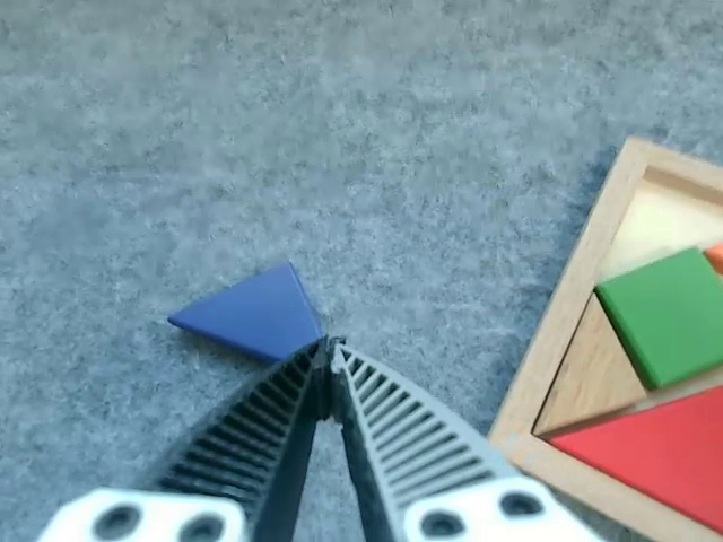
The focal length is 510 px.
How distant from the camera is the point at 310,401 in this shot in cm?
11.2

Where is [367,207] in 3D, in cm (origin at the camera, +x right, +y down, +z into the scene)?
(0.3, -2.4, 19.4)

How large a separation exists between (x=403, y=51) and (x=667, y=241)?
12.9 cm

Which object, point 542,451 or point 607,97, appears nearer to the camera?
point 542,451

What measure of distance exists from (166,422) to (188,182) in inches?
3.72

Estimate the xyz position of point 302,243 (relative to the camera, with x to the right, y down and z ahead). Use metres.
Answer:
(-0.022, -0.010, 0.191)

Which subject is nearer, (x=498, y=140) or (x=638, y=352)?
(x=638, y=352)

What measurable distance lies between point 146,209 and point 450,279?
12.4 centimetres

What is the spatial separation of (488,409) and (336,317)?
0.192 ft

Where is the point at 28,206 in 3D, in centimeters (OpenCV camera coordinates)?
(-13.8, -2.7, 21.3)

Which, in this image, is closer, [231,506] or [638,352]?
[231,506]

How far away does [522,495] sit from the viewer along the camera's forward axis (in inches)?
3.01

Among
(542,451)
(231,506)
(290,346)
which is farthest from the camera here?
(290,346)

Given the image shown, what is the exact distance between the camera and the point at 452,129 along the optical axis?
0.665ft

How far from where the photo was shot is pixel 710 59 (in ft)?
0.661

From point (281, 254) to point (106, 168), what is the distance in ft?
0.294

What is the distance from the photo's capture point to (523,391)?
0.154m

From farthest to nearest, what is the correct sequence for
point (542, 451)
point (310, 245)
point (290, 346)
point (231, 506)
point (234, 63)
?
point (234, 63)
point (310, 245)
point (290, 346)
point (542, 451)
point (231, 506)

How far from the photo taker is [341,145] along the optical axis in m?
0.206

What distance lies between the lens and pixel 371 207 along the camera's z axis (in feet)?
0.636

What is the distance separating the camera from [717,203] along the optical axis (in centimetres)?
17.4

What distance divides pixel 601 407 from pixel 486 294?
49mm

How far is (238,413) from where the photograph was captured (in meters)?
0.099
